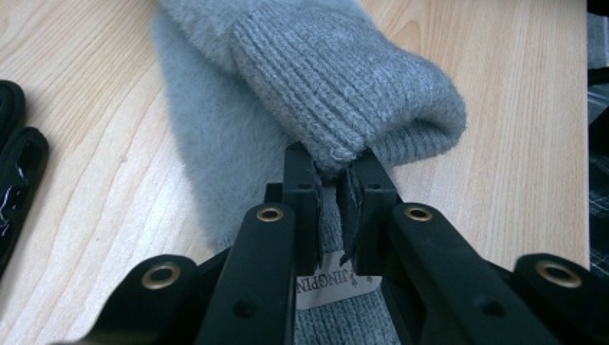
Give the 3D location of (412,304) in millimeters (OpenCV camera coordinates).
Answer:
(24, 30, 70)

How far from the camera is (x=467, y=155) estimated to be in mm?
173

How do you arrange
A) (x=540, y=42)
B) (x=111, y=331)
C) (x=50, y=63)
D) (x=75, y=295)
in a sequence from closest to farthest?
1. (x=111, y=331)
2. (x=75, y=295)
3. (x=50, y=63)
4. (x=540, y=42)

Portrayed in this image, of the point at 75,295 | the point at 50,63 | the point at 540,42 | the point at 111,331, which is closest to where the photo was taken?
the point at 111,331

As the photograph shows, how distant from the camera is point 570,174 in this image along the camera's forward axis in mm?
172

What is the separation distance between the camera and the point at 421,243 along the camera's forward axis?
0.217ft

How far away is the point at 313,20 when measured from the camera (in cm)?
14.1

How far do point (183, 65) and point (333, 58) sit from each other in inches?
4.14

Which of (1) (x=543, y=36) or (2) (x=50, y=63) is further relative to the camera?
(1) (x=543, y=36)

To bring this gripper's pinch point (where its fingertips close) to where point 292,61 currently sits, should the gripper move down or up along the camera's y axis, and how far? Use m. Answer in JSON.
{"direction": "up", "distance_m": 0.046}

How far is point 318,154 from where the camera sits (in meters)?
0.104

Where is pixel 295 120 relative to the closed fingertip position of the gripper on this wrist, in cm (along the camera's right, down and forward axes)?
(-1.3, -2.1, 0.1)

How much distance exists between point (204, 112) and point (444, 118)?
121mm

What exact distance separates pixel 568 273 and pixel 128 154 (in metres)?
0.175

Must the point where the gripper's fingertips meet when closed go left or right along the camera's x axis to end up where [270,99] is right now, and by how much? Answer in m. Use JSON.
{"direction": "left", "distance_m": 0.023}

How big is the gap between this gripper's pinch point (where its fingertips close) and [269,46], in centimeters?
6.2

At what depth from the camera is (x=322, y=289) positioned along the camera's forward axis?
0.113 m

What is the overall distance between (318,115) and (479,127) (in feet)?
0.403

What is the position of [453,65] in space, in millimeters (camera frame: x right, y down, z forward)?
(96, -69, 201)

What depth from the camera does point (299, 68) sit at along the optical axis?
0.119m

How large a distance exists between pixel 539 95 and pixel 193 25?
0.212 m

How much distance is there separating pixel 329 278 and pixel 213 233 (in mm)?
60

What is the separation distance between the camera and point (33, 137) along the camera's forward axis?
0.149 metres

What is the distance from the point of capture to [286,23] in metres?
0.137

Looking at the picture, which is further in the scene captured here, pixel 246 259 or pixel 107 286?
pixel 107 286

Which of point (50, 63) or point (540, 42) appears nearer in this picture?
point (50, 63)

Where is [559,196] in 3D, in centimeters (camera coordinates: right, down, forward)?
(13.7, 1.3, 16.6)
